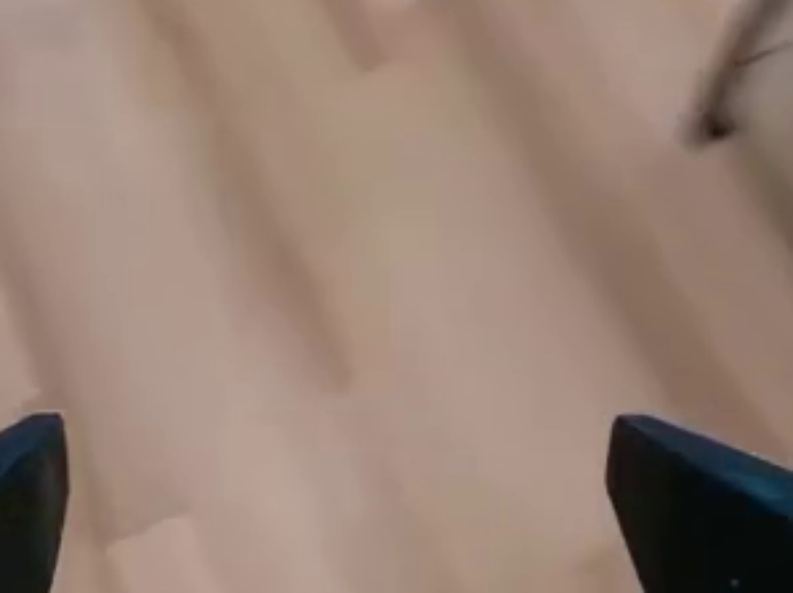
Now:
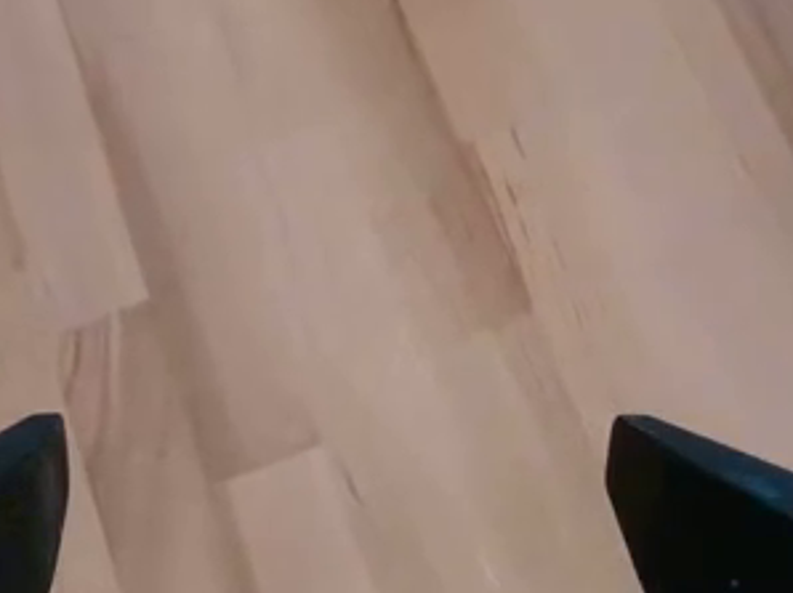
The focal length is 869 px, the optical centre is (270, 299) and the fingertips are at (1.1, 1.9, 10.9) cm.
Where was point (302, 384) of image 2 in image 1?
[169, 459]
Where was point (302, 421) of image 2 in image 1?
[171, 494]
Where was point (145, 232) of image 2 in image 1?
[36, 338]
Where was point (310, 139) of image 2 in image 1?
[174, 250]
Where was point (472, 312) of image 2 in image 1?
[309, 389]
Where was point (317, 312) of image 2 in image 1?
[181, 397]
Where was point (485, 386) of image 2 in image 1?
[323, 452]
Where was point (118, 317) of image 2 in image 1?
[15, 412]
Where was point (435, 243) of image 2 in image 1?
[276, 330]
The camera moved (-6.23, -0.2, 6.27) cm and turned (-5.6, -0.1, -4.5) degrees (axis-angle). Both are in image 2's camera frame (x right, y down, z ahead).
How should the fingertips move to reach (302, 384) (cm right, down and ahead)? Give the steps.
In image 1: (169, 459)
Lens distortion: small
Corrected for the turn = (169, 459) rotated by (5.6, 0.1, 4.5) degrees = (163, 364)
Shift in x = 163 - 302 = -139 px
Pixels from centre = 163 - 270 = -107 px
Depth = (focal length · move right - pixels from centre · move ahead) / shift = (869 · (-6.23) - (-107) · 6.27) / (-139) = (-5413.87 - (-670.89)) / (-139) = -4742.98 / (-139) = 34.1 cm
Right of the camera = (x - centre x) · depth / focal length = (302 - 270) · 34.1 / 869 = 1.3 cm
Down from the camera = (y - centre y) · depth / focal length = (384 - 299) · 34.1 / 869 = 3.3 cm
Offset = (right, down, depth) - fingertips = (1.3, 3.3, 34.1) - (1.1, 1.9, 10.9) = (0.2, 1.4, 23.2) cm
Would the fingertips close on that exact spot? no
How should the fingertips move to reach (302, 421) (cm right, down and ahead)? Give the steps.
In image 1: (171, 494)
Lens distortion: small
Corrected for the turn = (171, 494) rotated by (5.6, 0.1, 4.5) degrees = (163, 398)
Shift in x = 163 - 302 = -139 px
Pixels from centre = 163 - 270 = -107 px
Depth = (focal length · move right - pixels from centre · move ahead) / shift = (869 · (-6.23) - (-107) · 6.27) / (-139) = (-5413.87 - (-670.89)) / (-139) = -4742.98 / (-139) = 34.1 cm
Right of the camera = (x - centre x) · depth / focal length = (302 - 270) · 34.1 / 869 = 1.3 cm
Down from the camera = (y - centre y) · depth / focal length = (421 - 299) · 34.1 / 869 = 4.8 cm
Offset = (right, down, depth) - fingertips = (1.3, 4.8, 34.1) - (1.1, 1.9, 10.9) = (0.2, 2.9, 23.2) cm
Would the fingertips close on that exact spot? no
